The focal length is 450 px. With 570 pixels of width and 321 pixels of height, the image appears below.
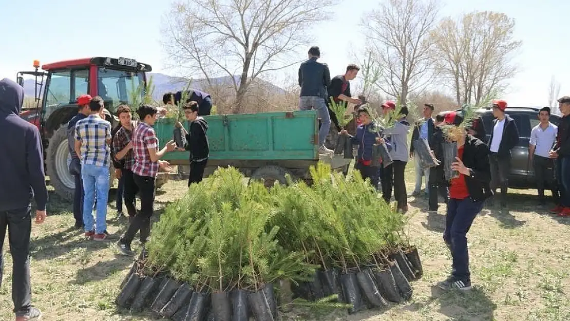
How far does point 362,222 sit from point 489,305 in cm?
120

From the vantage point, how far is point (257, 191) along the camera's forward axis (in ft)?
13.6

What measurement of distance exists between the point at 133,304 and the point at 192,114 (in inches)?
101

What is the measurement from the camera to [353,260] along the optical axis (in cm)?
351

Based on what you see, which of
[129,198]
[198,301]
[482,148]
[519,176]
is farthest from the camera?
[519,176]

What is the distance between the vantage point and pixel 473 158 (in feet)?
12.1

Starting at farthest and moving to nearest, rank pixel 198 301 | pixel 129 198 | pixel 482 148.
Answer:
pixel 129 198, pixel 482 148, pixel 198 301

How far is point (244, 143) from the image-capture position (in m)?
6.60

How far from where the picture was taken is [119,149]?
5258 mm

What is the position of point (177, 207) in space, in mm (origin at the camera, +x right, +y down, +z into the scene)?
(-874, 386, 3676)

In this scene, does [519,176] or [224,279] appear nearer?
[224,279]

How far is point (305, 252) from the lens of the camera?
11.5 feet

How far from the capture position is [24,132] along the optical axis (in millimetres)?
3178

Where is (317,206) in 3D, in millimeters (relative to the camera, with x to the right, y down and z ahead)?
(254, 365, 3559)

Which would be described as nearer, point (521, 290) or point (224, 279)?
point (224, 279)

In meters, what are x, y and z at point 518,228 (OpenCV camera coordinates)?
(3.16, 0.92, 6.09)

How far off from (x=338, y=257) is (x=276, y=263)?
0.59 m

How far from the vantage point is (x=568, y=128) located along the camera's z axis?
22.1 feet

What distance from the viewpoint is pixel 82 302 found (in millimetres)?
3623

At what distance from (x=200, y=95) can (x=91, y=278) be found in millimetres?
3552

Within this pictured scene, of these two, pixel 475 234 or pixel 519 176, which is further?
pixel 519 176

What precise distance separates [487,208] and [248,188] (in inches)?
189

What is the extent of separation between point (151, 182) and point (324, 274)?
2.13 metres
